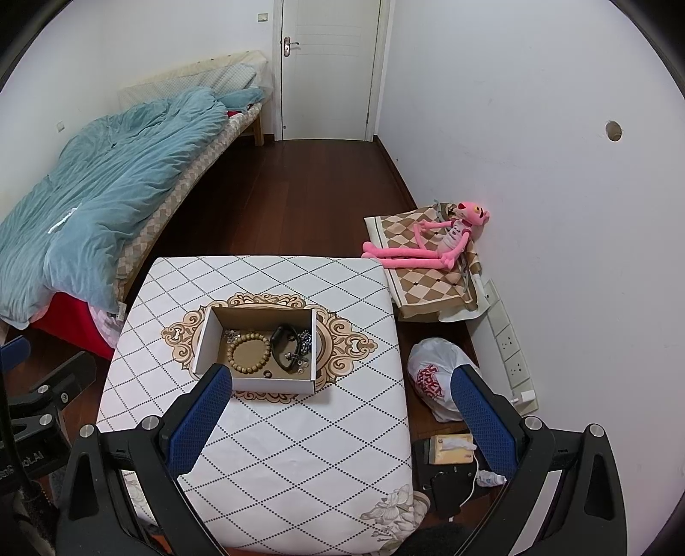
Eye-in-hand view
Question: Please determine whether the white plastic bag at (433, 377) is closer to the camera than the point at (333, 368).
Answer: no

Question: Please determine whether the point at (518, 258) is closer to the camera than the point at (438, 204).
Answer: yes

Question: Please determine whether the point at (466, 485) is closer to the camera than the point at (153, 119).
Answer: yes

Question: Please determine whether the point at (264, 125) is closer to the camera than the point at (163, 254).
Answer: no

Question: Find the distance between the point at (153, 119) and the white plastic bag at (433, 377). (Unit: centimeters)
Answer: Looks like 220.1 cm.

